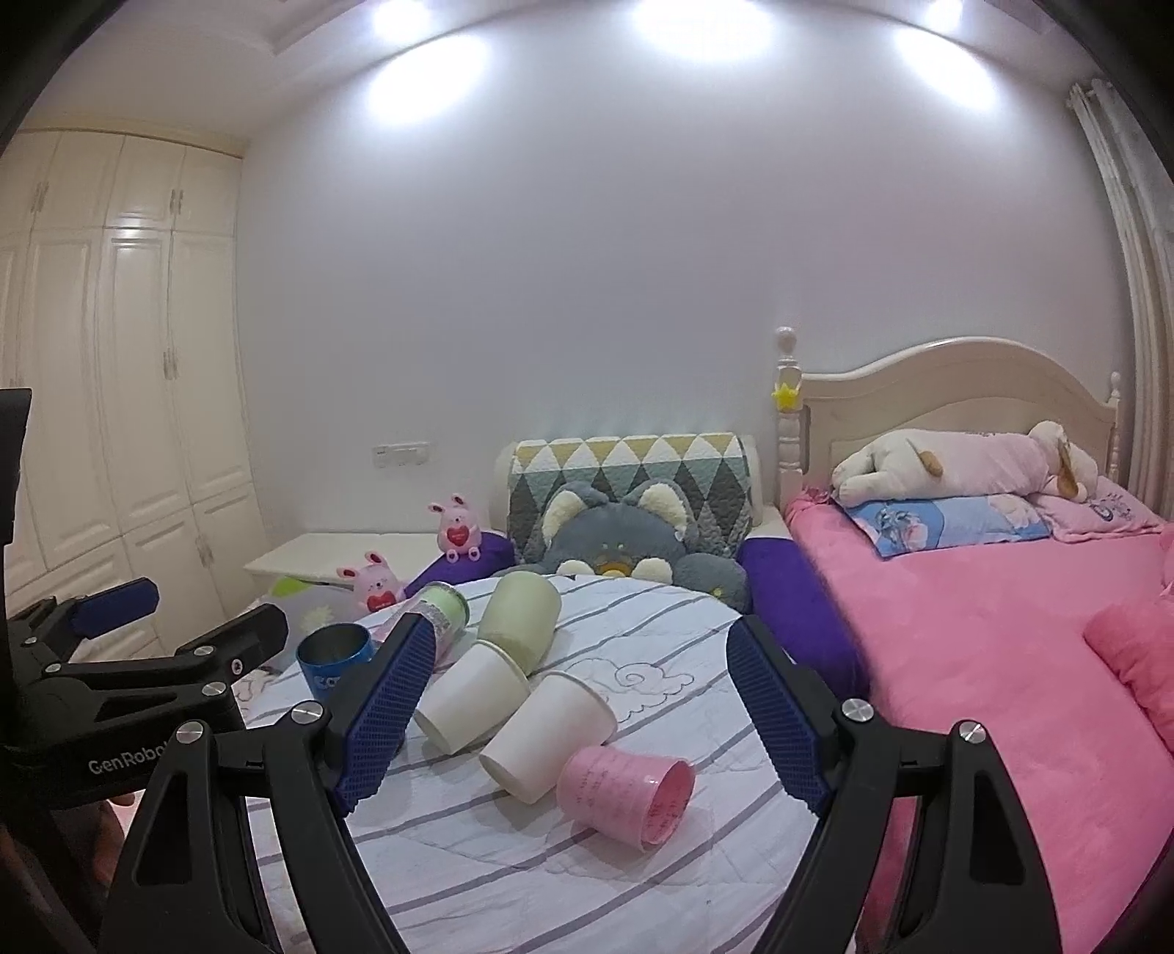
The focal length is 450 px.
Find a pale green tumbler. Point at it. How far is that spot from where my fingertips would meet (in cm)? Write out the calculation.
Where the fingertips would meet: at (583, 627), depth ≈ 12.9 cm
Pale green tumbler: at (519, 621), depth ≈ 42.0 cm
Ahead = object depth - fingertip depth = 42.0 - 12.9 = 29.1 cm
Right of the fingertips ≈ -5.8 cm
Down from the fingertips ≈ 7.6 cm
Distance = √(ahead² + right² + down²) = √(29.1² + (-5.8)² + 7.6²) = 30.6 cm
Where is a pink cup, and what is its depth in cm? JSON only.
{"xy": [633, 800], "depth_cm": 21.2}
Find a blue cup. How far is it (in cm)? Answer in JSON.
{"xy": [336, 647], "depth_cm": 31.9}
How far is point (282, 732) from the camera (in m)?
0.066
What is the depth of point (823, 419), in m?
1.161
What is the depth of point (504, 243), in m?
1.234
